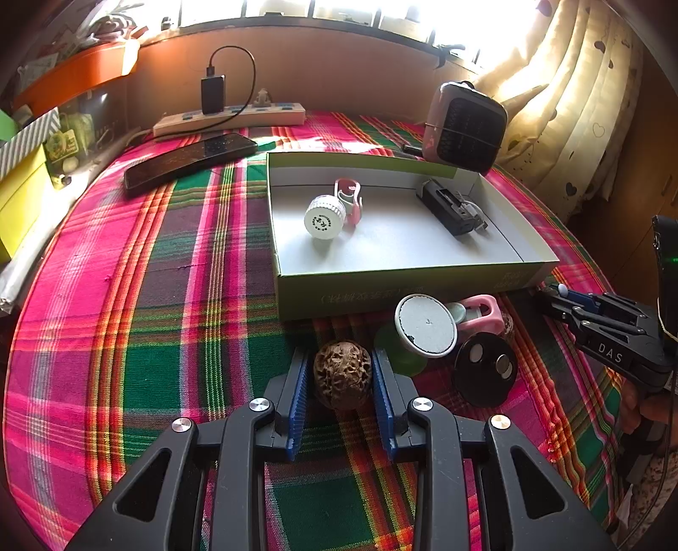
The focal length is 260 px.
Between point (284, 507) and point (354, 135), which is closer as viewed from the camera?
point (284, 507)

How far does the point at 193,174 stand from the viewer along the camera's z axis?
226 millimetres

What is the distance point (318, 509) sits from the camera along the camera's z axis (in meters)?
0.083

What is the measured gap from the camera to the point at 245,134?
318 millimetres

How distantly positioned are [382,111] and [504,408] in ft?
1.991

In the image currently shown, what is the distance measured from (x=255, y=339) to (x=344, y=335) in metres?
0.048

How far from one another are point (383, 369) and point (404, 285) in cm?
5.4

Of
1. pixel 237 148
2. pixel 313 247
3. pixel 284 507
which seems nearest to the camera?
pixel 284 507

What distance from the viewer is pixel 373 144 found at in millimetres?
347

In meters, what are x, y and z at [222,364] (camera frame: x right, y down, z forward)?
(-0.059, 0.039, 0.119)

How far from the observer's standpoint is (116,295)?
128 mm

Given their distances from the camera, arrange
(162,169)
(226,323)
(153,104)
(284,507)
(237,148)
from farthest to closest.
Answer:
(153,104)
(237,148)
(162,169)
(226,323)
(284,507)

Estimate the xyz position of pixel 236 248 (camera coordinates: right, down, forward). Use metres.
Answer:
(-0.070, -0.027, 0.169)

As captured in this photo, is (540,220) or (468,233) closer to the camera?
(468,233)

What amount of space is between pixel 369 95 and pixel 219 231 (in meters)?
0.505

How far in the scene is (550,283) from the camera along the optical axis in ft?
0.695

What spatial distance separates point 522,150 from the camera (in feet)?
1.588

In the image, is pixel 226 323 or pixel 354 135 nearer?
pixel 226 323

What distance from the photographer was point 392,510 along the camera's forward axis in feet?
0.281

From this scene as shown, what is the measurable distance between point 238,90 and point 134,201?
0.386 meters

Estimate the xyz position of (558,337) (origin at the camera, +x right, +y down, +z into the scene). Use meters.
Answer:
(0.193, 0.043, 0.167)

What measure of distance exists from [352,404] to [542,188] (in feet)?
2.824

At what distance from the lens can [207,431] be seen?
2.62 inches
